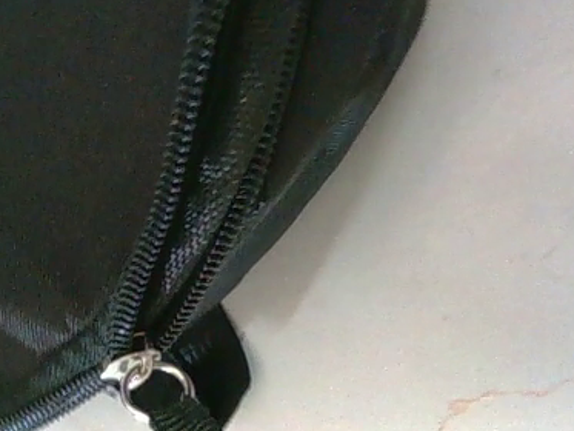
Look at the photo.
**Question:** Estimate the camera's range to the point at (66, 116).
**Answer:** about 17.3 cm

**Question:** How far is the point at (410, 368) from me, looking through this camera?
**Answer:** about 16.7 cm

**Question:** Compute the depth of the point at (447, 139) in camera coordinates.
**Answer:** about 16.2 cm

